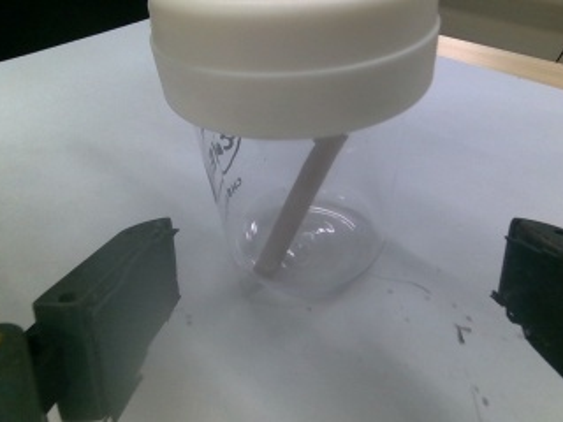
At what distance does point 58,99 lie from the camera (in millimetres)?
322

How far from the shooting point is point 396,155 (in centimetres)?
22.6

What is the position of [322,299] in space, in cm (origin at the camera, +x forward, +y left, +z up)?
(15.9, -1.8, -3.7)

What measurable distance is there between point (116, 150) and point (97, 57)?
0.612 ft

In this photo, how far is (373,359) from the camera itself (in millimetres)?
138

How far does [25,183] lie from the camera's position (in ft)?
0.787

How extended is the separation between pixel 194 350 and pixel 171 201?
92 millimetres

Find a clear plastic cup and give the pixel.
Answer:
(234, 189)

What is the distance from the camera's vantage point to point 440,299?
0.153m

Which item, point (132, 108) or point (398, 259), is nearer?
point (398, 259)

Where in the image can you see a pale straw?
(301, 203)

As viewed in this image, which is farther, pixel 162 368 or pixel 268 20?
pixel 162 368

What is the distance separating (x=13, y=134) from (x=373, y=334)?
11.31 inches

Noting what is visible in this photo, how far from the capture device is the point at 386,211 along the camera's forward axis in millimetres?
192

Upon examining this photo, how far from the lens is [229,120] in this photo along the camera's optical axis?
0.299 feet

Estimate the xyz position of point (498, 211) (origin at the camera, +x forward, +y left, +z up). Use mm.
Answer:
(183, -108, 0)

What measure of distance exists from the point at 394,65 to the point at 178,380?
0.127m

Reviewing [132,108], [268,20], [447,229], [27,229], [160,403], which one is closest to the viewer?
[268,20]

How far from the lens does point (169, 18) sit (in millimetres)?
87
